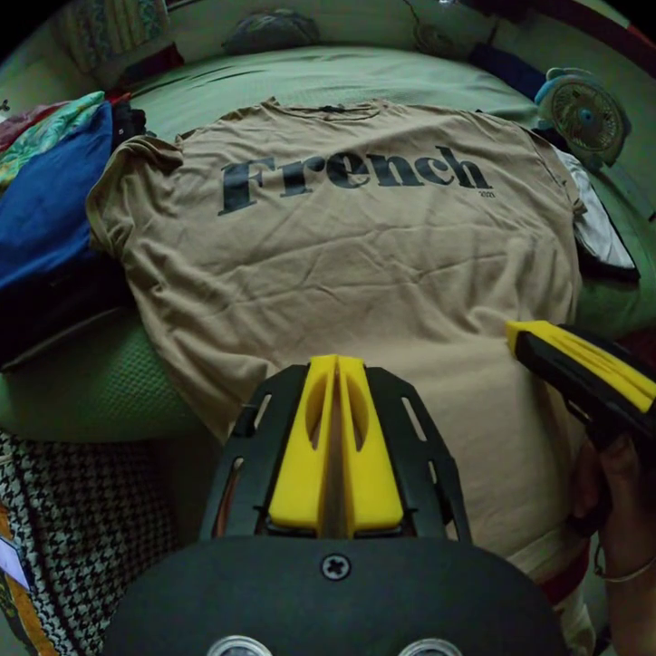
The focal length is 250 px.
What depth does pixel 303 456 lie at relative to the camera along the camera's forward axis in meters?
0.072

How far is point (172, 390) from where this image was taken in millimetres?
206

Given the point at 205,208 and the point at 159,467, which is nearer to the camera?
the point at 205,208

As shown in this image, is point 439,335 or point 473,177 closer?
point 439,335

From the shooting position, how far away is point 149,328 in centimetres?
20.0

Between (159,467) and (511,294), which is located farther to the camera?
(159,467)

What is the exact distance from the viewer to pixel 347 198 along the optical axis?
0.264 m

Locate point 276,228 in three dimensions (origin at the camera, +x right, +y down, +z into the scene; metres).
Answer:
(-0.051, -0.101, 0.248)

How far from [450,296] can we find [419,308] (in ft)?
0.114

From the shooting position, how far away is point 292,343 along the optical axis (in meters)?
0.211

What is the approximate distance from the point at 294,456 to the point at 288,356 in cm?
13.8

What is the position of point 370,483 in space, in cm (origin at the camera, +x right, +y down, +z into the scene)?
(1.2, 4.4, 6.3)

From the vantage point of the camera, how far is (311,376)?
10.8cm

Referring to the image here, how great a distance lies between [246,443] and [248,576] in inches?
1.71

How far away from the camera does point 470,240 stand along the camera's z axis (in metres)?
0.243

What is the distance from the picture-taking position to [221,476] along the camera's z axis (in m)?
0.065

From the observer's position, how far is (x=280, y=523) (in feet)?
0.176

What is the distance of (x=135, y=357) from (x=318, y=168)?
0.926 feet

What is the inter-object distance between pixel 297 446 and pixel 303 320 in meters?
0.148

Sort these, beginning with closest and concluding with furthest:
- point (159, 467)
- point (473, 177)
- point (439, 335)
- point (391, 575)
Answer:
point (391, 575)
point (439, 335)
point (473, 177)
point (159, 467)

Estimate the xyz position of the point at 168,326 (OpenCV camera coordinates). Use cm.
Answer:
(-14.7, -0.6, 21.1)

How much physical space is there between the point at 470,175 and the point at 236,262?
0.326m

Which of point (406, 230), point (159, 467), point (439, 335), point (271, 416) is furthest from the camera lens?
point (159, 467)
